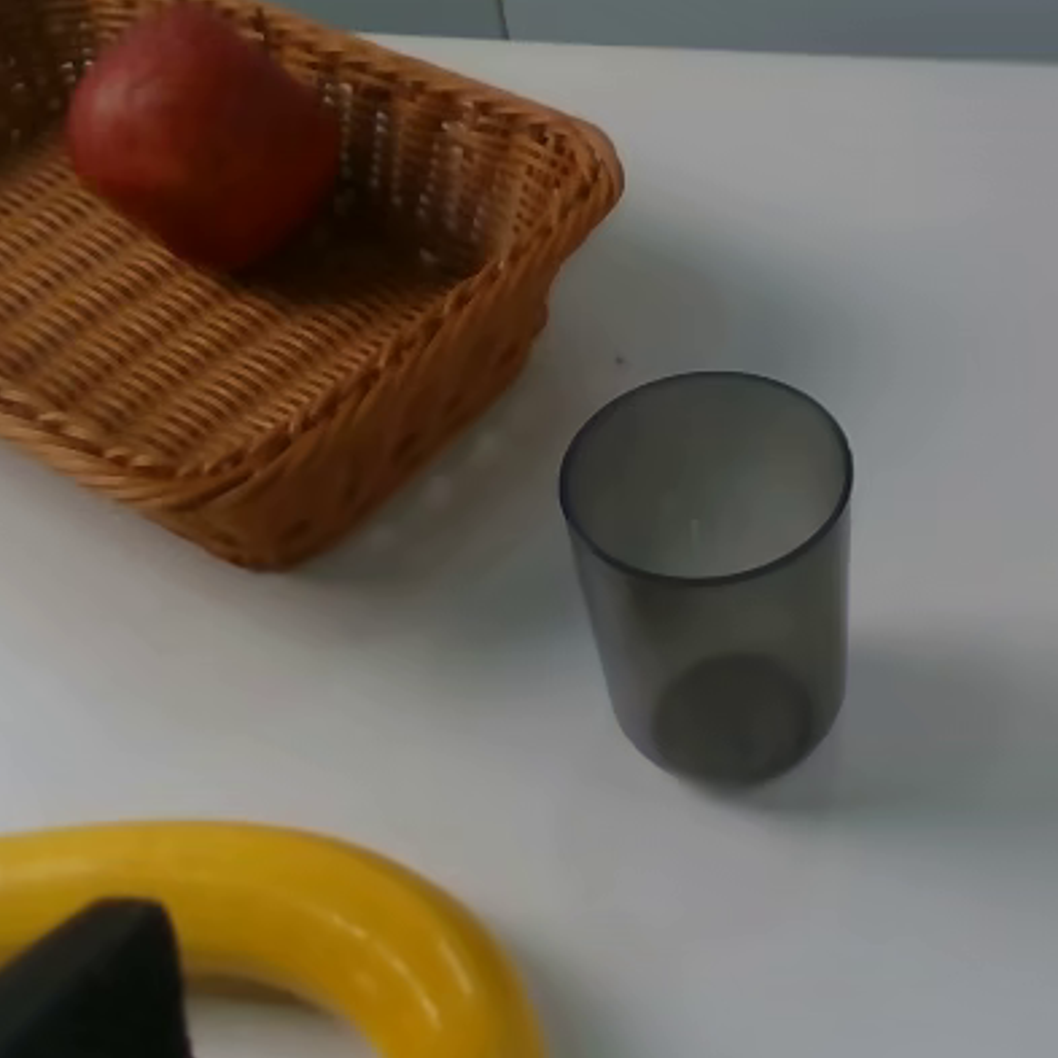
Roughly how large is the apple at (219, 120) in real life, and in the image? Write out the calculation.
True span ≈ 6.9 cm
Opposite edges: (132, 222), (274, 56)
Span in the image = sqrt((274 - 132)^2 + (222 - 56)^2) = 218 px
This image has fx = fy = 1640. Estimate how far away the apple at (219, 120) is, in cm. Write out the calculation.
Depth = focal length * true span / span in the image = 1640 * 6.9 / 218 = 51.9 cm
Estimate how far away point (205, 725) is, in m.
0.447
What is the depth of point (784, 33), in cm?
77.4
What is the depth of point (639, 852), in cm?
42.0
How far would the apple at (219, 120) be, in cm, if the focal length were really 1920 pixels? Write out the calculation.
Depth = focal length * true span / span in the image = 1920 * 6.9 / 218 = 60.8 cm
